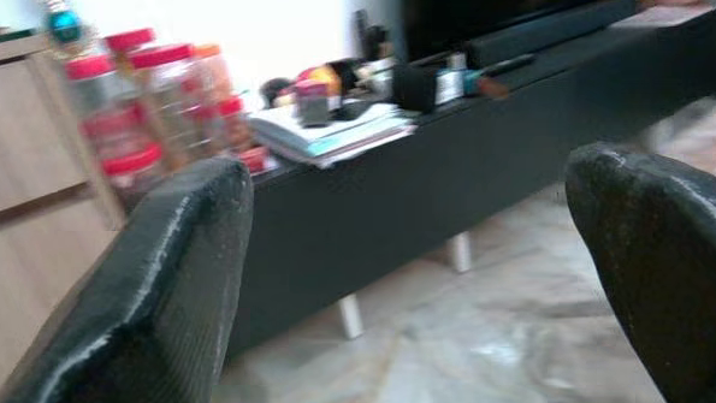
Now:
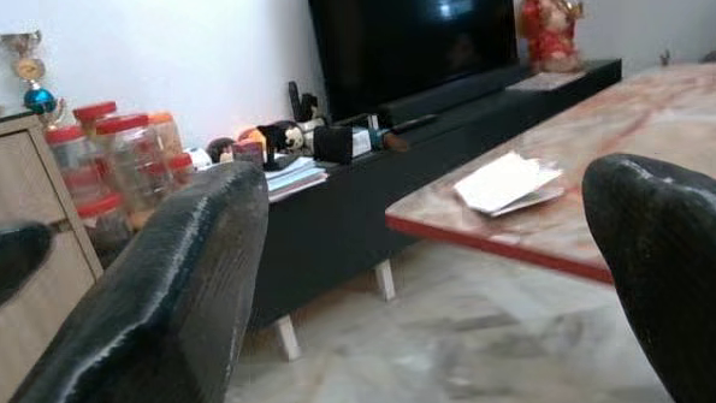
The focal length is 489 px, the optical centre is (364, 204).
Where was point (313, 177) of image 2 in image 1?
[394, 130]
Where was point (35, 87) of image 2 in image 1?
[59, 8]
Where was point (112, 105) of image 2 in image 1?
[150, 32]
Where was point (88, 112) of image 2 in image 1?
[123, 41]
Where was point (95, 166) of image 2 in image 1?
[129, 109]
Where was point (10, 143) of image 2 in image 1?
[9, 76]
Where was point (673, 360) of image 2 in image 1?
on the gripper
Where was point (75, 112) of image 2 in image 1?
[107, 40]
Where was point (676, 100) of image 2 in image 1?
out of view
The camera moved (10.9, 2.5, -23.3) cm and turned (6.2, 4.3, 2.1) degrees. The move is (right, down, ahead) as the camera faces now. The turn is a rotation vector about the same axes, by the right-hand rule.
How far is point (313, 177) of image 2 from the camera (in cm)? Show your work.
Same point in image 1: (394, 130)
Lens distortion: small
With the camera's turn undone = (394, 130) rotated by (-6.2, -4.3, -2.1) degrees = (355, 183)
Disparity in x = 355 - 313 = 42 px
Pixels from centre = 355 - 364 = -9 px
Depth = (focal length * move right - pixels from centre * move ahead) / disparity = (489 * 10.9 - (-9) * (-23.3)) / 42 = (5330.1 - 209.7) / 42 = 5120.4 / 42 = 121.9 cm
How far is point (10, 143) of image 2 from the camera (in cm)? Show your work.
Same point in image 1: (9, 76)
Lens distortion: small
With the camera's turn undone = (9, 76) rotated by (-6.2, -4.3, -2.1) degrees = (-46, 139)
Disparity in x = -46 - 10 = -56 px
Pixels from centre = -46 - 364 = -410 px
Depth = (focal length * move right - pixels from centre * move ahead) / disparity = (489 * 10.9 - (-410) * (-23.3)) / (-56) = (5330.1 - 9553) / (-56) = -4222.9 / (-56) = 75.4 cm
